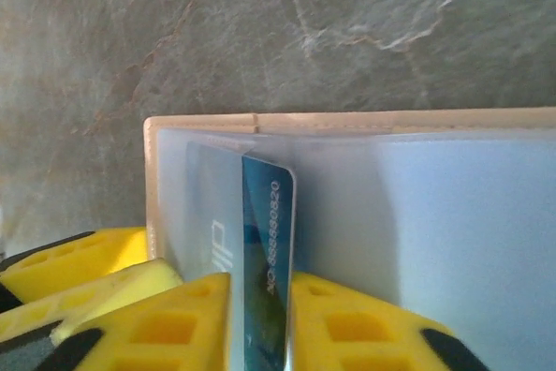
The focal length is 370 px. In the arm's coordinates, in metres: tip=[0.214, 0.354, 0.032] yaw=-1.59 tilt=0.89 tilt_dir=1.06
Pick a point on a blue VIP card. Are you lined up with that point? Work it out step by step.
Blue VIP card: at (241, 204)
Spot straight below the gripper: (261, 290)
Error right in the picture ≈ -0.011 m
Error up in the picture ≈ 0.020 m
Picture right, in the arm's axes = (cos(yaw), sin(yaw)) = (cos(-1.59), sin(-1.59)) = (-0.019, -1.000)
Picture up, in the arm's axes = (-sin(yaw), cos(yaw)) = (1.000, -0.019)
Move = error right · picture right + error up · picture up = -0.011 · (-0.019, -1.000) + 0.020 · (1.000, -0.019) = (0.020, 0.011) m
Target = tip + move = (0.214, 0.354) + (0.020, 0.011) = (0.234, 0.365) m
Distance to move = √(0.020² + 0.011²) = 0.023 m
Lined up (within 0.02 m)? 0.023 ≥ 0.02, so no
